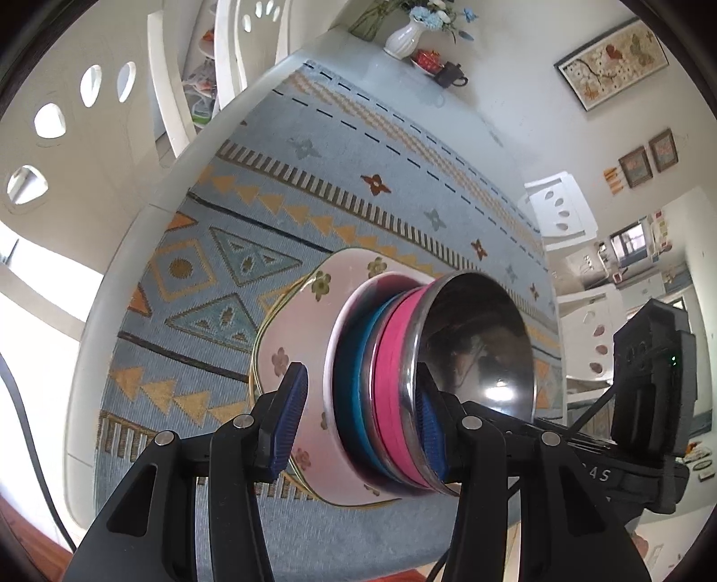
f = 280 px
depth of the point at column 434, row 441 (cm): 7.7
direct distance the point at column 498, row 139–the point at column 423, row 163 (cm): 71.4
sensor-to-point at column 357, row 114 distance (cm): 36.6
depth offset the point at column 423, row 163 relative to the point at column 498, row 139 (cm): -41.4
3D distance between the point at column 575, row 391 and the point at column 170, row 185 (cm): 105.9
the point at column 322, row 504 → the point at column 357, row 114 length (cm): 49.6
